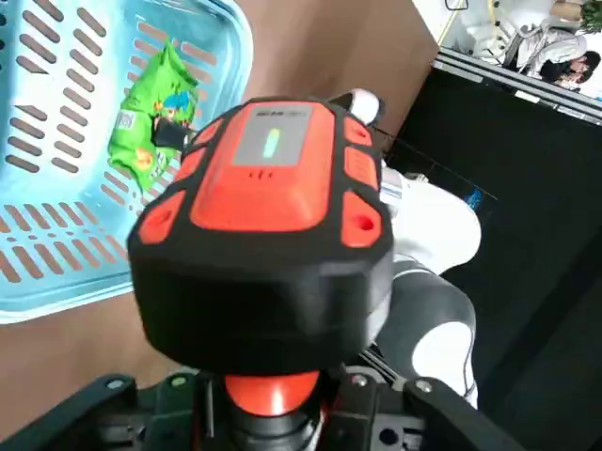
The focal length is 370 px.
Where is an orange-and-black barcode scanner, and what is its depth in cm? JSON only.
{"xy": [261, 258], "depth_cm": 7.1}
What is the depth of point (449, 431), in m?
0.090
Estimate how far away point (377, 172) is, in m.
0.105
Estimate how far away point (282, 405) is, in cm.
10.3
